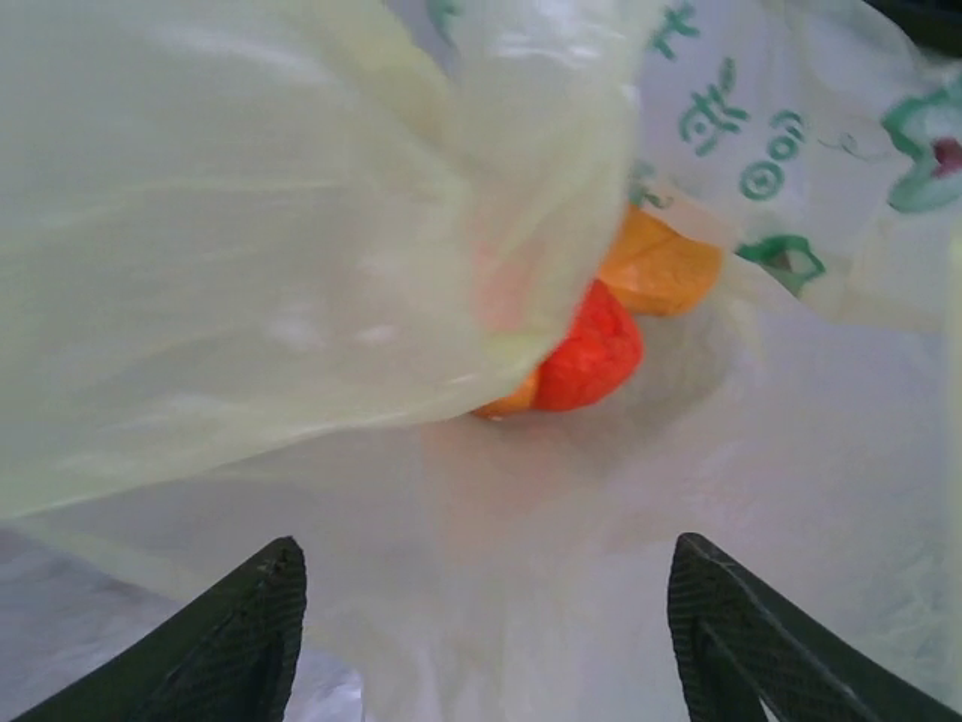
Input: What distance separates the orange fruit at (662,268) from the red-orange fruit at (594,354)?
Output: About 0.076 m
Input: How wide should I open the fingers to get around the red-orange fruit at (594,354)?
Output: About 0.054 m
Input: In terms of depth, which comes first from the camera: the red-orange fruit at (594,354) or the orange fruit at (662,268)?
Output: The red-orange fruit
